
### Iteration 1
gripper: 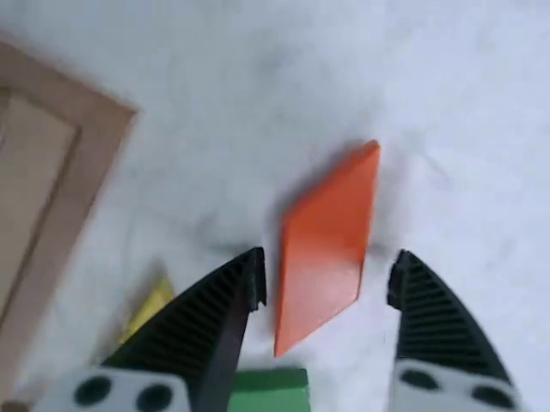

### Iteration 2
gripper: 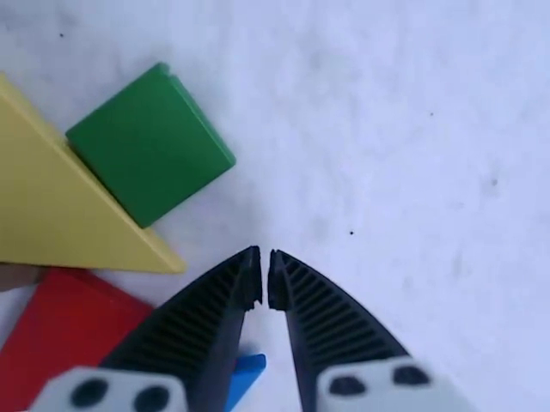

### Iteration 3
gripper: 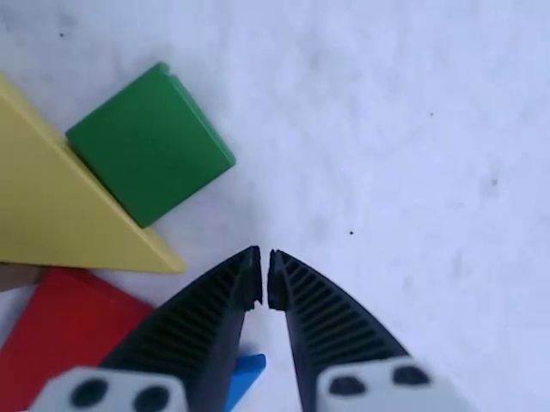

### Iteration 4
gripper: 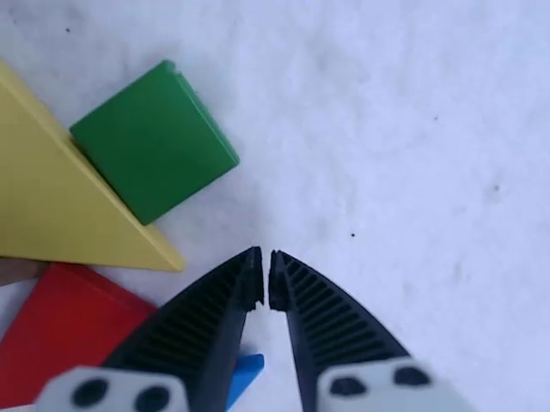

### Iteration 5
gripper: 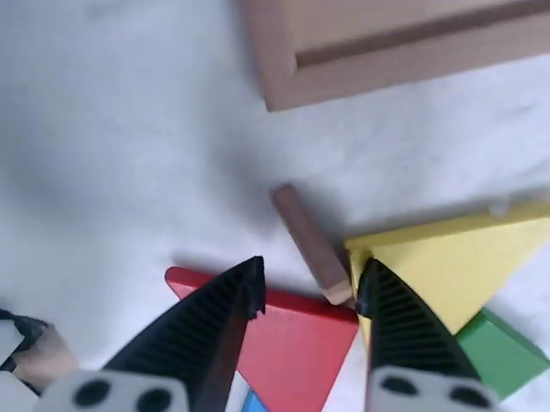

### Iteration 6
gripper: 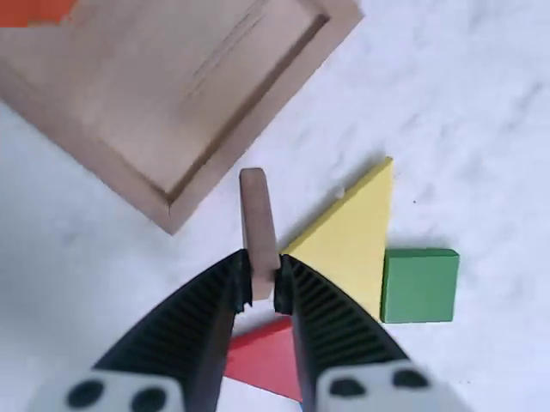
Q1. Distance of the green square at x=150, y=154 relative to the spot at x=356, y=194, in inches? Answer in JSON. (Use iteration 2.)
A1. {"result_in": 2.6}

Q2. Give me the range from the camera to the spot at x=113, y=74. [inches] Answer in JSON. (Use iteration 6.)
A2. {"result_in": 6.1}

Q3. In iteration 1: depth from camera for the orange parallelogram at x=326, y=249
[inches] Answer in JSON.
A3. {"result_in": 4.6}

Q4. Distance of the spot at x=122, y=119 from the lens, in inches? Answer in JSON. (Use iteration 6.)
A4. {"result_in": 6.3}

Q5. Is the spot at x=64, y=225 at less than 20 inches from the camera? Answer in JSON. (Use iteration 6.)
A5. {"result": true}

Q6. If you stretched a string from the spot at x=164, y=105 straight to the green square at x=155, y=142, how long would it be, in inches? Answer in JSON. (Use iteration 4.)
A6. {"result_in": 0.4}

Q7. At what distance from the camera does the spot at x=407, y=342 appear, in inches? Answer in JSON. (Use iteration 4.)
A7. {"result_in": 5.7}

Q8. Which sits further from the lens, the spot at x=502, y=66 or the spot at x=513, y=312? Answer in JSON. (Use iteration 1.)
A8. {"result": "spot at x=513, y=312"}

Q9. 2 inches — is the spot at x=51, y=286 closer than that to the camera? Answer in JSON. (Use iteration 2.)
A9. {"result": false}

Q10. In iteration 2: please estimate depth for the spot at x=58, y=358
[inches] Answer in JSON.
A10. {"result_in": 5.0}

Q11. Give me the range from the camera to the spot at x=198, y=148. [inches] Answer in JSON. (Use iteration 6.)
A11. {"result_in": 6.6}

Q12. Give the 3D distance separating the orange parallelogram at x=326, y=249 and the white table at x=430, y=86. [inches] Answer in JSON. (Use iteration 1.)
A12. {"result_in": 2.2}

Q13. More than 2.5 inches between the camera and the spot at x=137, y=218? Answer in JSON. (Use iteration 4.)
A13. {"result": true}

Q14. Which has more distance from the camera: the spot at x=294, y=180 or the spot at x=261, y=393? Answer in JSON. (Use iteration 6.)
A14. {"result": "spot at x=261, y=393"}

